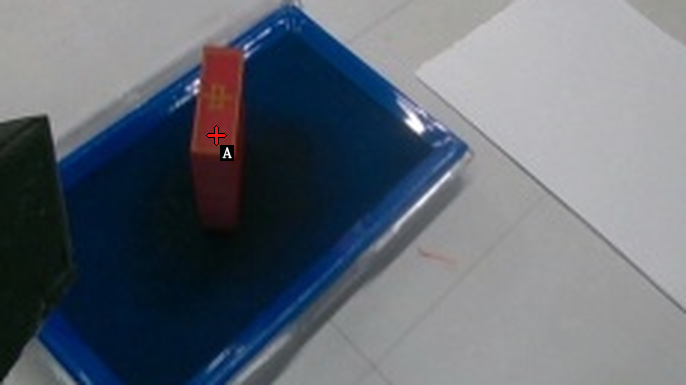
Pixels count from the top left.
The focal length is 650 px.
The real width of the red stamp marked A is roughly 1 centimeter.
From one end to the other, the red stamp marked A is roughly 5 centimeters.
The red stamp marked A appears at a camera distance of 15 centimeters.
